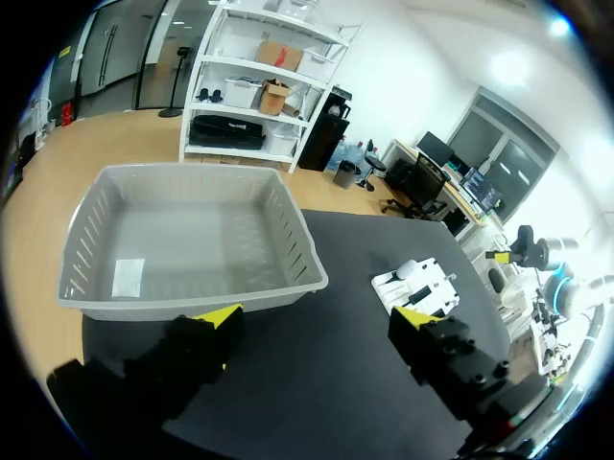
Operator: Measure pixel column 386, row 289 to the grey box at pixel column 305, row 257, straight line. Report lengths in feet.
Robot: 0.6
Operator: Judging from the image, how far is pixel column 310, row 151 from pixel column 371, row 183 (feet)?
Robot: 3.8
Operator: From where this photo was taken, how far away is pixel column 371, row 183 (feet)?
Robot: 9.3
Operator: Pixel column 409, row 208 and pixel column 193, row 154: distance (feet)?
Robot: 8.4
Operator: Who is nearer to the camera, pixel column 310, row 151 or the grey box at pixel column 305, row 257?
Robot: grey box at pixel column 305, row 257
